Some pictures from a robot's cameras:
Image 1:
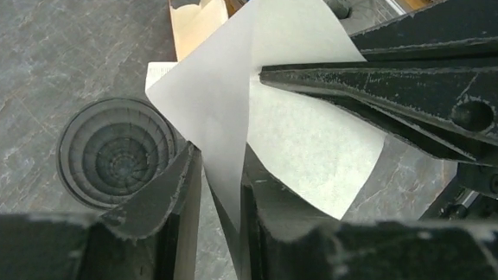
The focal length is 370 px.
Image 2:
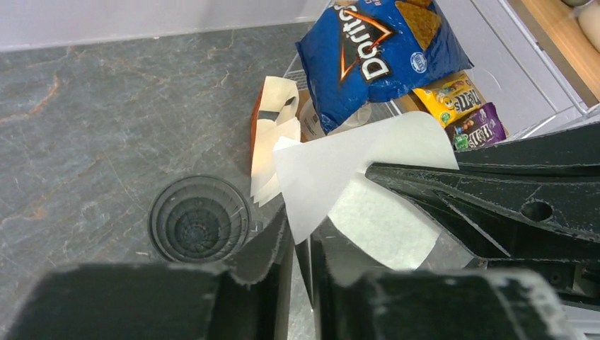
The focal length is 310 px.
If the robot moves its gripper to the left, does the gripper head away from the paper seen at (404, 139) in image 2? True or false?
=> true
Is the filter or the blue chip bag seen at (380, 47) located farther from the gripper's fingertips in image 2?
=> the blue chip bag
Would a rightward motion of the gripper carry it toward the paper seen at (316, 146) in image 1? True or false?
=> true
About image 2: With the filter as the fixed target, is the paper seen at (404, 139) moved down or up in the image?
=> down
